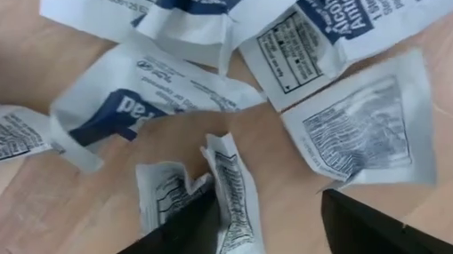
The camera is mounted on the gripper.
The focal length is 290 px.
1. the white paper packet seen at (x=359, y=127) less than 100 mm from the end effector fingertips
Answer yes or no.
Yes.
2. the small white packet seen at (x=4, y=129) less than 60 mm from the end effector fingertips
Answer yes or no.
No.
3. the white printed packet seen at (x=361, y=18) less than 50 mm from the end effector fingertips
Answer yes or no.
No.
